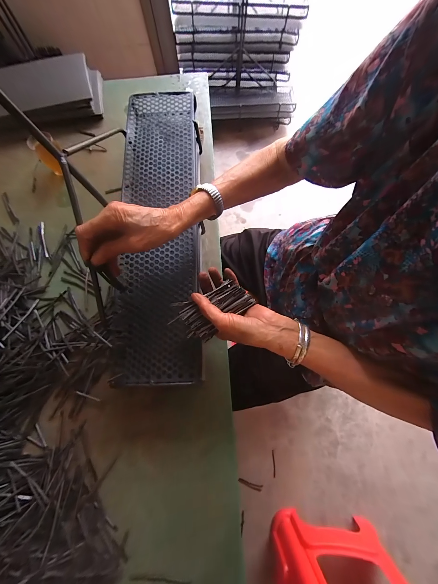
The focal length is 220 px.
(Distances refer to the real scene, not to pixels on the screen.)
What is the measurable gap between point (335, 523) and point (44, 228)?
1.359 meters

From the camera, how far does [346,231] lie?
26.1 centimetres

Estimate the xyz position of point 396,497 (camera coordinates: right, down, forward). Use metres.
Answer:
(0.719, 0.831, 0.877)

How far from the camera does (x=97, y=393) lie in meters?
0.408

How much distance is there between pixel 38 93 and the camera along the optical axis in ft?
1.862

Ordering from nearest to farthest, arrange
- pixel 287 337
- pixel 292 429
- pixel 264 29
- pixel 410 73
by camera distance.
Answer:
pixel 410 73 → pixel 287 337 → pixel 292 429 → pixel 264 29

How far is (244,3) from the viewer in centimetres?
103.8

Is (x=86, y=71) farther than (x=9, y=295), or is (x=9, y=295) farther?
(x=86, y=71)

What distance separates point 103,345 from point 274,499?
0.944m

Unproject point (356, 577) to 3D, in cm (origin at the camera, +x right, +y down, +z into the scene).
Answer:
(51.0, 105.8, 80.4)

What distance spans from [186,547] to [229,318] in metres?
0.402

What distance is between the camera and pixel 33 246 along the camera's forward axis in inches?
19.64

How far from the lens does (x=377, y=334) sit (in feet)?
0.812

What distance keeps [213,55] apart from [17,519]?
1943 mm

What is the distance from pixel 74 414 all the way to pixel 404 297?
0.537 metres

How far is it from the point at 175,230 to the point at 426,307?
28.8 centimetres

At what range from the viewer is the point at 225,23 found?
1134 millimetres

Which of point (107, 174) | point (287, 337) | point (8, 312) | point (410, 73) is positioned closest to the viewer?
point (410, 73)

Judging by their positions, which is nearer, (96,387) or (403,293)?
(403,293)

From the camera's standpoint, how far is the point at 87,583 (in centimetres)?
33.0

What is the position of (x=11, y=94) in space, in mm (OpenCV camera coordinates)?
(-523, -498, 547)

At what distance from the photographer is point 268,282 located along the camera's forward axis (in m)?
0.526

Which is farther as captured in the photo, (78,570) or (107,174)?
(107,174)
